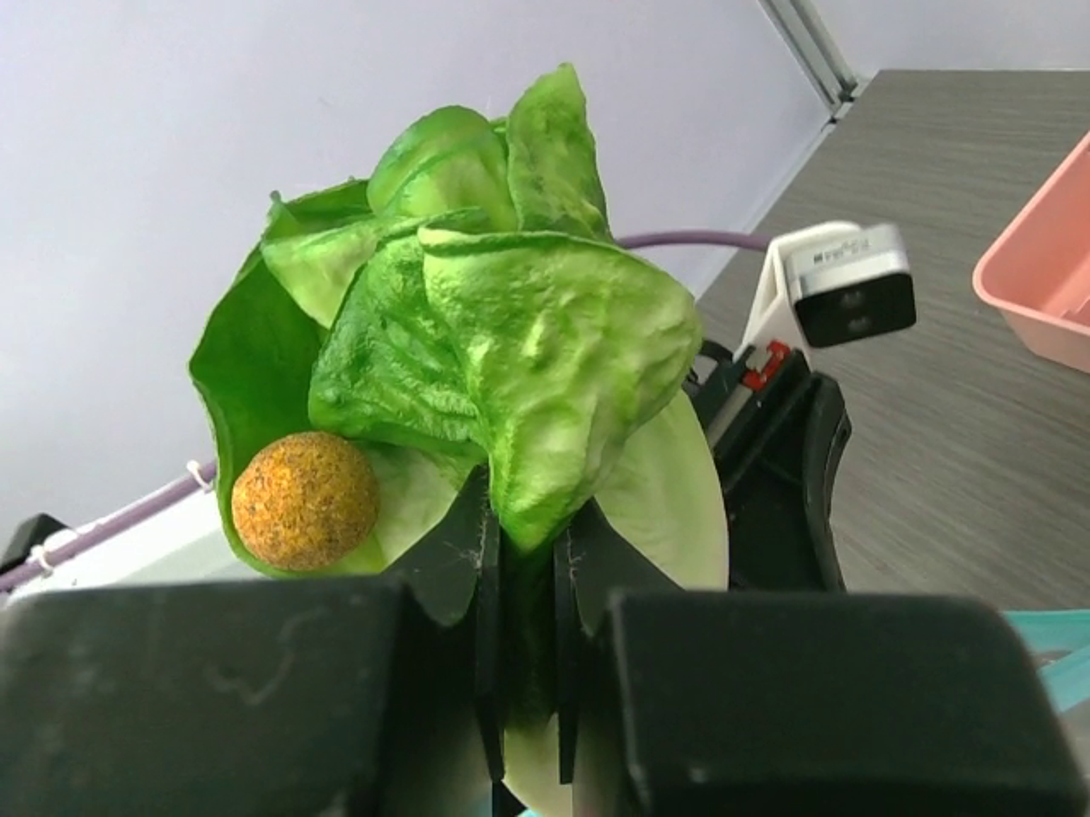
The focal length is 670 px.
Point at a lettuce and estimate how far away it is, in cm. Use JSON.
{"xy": [445, 310], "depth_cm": 10.0}
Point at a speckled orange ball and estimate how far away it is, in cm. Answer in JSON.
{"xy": [304, 497], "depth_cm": 12.3}
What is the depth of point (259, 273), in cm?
13.5
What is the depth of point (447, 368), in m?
0.117
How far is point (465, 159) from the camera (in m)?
0.119
